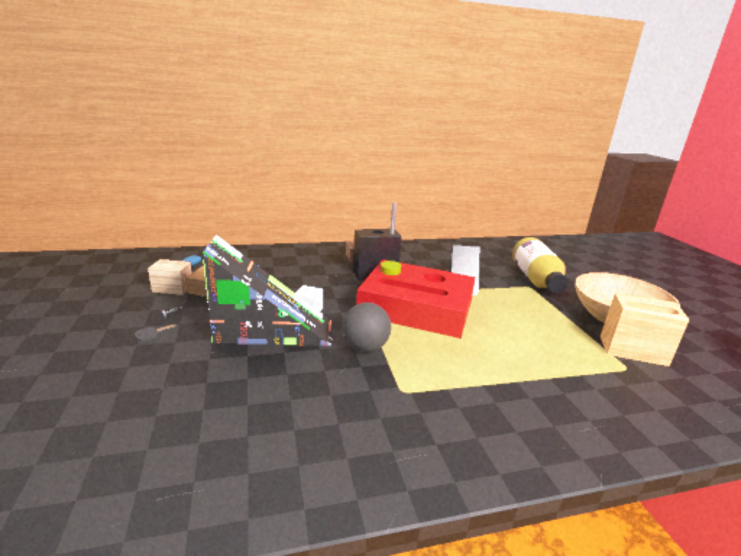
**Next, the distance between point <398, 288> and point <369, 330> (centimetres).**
11.6 centimetres

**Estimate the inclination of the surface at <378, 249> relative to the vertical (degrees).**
0°

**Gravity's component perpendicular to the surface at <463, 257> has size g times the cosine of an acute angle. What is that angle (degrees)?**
55°

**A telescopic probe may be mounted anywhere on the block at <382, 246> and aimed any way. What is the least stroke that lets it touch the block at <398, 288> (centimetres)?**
1.3 centimetres

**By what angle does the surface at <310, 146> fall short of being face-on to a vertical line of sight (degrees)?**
90°

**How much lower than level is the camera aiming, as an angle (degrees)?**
25°

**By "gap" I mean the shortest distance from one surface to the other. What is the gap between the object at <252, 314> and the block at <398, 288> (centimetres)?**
3.5 centimetres

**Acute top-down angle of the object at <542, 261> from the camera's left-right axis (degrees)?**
88°

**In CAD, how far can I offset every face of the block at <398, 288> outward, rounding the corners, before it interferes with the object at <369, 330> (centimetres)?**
3.9 centimetres

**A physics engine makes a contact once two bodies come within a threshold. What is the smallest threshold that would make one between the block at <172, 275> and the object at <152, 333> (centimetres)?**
8.3 centimetres

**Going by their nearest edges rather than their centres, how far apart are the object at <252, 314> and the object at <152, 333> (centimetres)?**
5.2 centimetres

